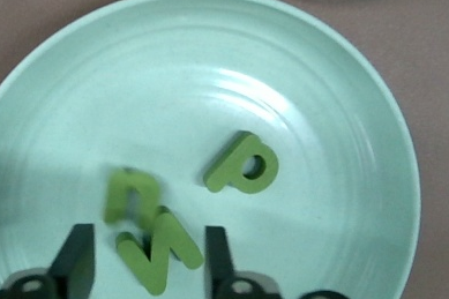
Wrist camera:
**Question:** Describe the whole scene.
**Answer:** A round, shiny, pale blue-green plate fills most of the view and rests on a brownish surface. Green letter shapes are seen against it, with one like a P near the middle and two close together to the lower left, one of them blurry. Two black gripper fingers reach in from the bottom of the picture.

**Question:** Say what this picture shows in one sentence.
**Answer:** Three green letter-shaped pieces are on or above a pale mint plate, with the dark fingers of a gripper at the bottom edge.

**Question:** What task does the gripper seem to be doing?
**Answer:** Picking up or placing letters

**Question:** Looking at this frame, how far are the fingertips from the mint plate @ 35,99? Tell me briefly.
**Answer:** 7.8 cm.

